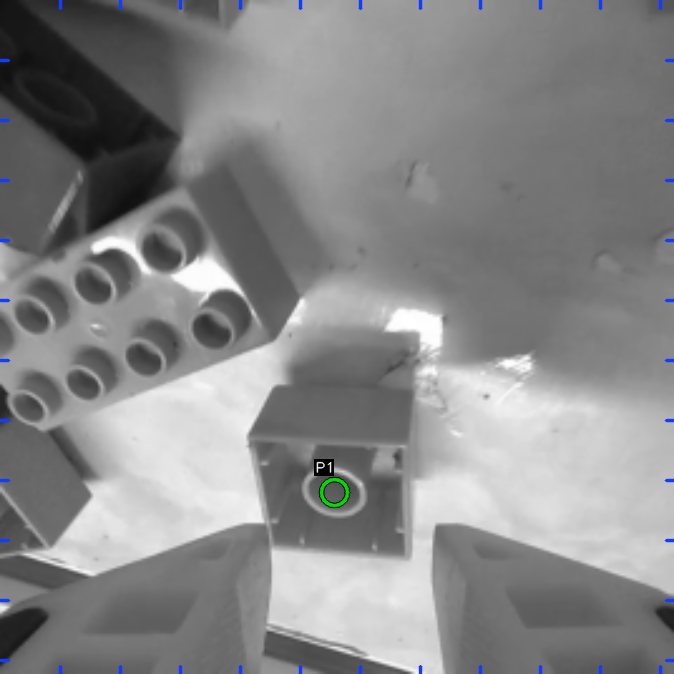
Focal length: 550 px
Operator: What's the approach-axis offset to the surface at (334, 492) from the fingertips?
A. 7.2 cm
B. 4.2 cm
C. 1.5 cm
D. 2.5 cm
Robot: D
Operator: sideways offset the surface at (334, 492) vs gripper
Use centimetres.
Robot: 0.3 cm left
